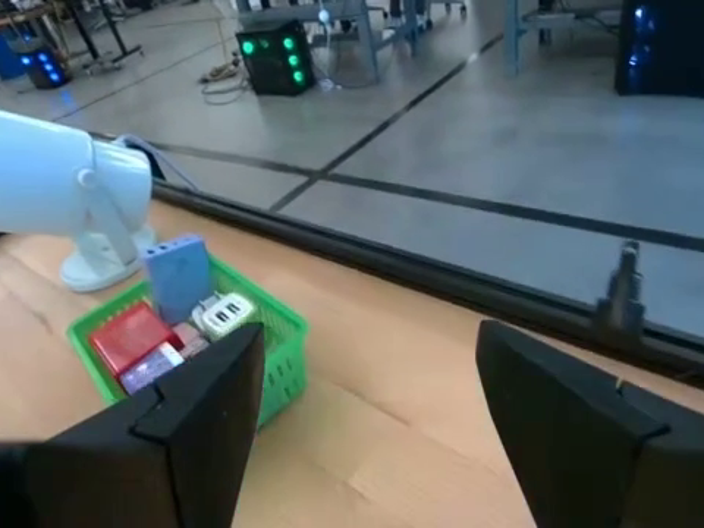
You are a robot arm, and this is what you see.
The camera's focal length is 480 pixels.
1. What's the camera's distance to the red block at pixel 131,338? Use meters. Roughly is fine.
The depth is 0.30 m.
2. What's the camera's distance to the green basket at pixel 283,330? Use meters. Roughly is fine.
The depth is 0.29 m.
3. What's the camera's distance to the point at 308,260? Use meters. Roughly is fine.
The depth is 0.43 m.
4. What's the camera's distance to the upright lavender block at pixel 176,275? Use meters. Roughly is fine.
The depth is 0.34 m.
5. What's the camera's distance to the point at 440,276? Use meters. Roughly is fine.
The depth is 0.35 m.
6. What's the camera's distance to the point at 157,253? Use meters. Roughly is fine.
The depth is 0.33 m.
